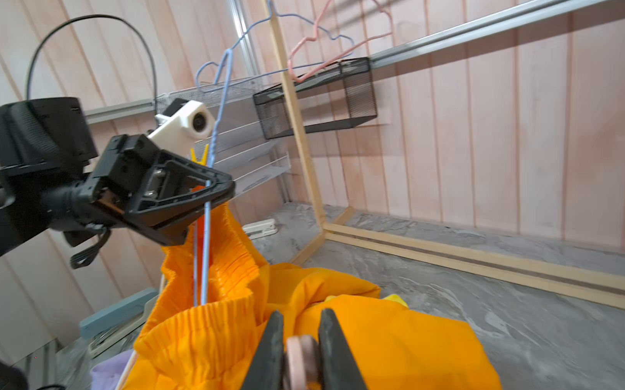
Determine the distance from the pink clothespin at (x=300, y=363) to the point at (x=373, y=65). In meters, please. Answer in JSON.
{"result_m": 0.619}
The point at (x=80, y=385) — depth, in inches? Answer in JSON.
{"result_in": 18.2}
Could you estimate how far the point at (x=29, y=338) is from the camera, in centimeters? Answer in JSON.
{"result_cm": 57.5}
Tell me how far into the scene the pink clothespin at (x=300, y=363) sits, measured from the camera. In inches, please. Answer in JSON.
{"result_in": 3.1}
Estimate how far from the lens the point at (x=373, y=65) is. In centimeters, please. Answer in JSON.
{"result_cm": 58.5}
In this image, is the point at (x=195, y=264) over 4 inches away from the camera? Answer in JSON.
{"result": true}
